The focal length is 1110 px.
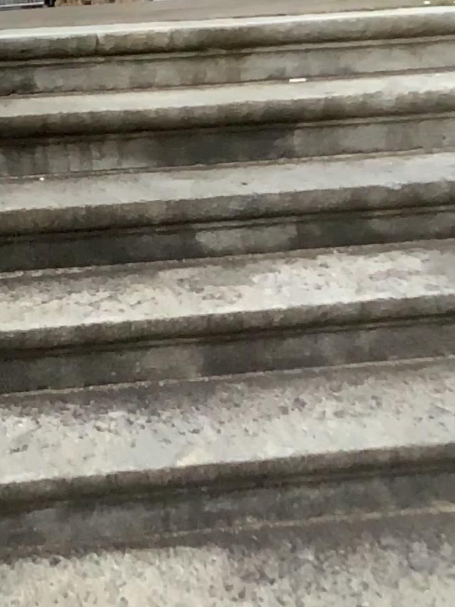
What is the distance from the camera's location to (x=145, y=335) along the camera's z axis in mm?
2071

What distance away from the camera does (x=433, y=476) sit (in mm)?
1762

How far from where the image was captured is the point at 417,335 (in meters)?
2.06

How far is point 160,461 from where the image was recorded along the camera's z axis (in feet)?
5.63

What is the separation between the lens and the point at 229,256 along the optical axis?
217cm

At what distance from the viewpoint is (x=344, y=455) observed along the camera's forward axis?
1717 mm

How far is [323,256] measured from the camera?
216cm

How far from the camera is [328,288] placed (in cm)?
204

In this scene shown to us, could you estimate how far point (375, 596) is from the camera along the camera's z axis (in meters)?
1.53
